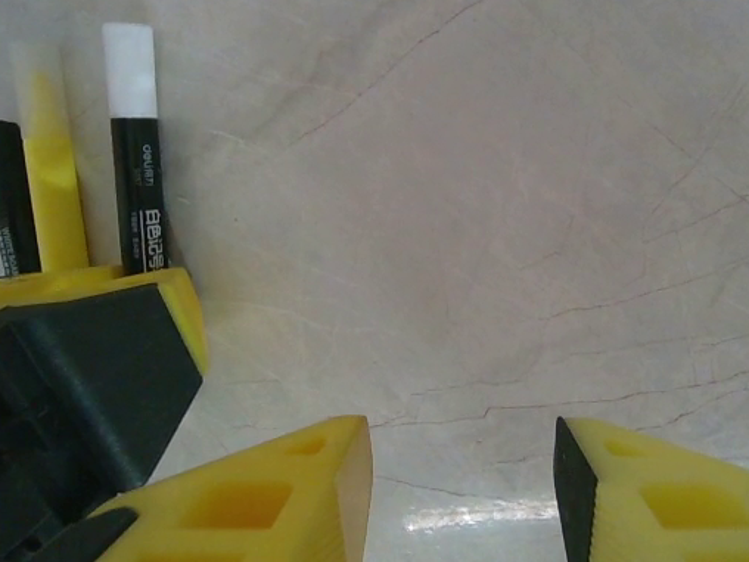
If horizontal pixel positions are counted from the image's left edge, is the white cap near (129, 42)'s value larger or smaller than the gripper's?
smaller
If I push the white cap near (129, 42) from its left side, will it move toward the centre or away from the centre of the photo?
toward the centre
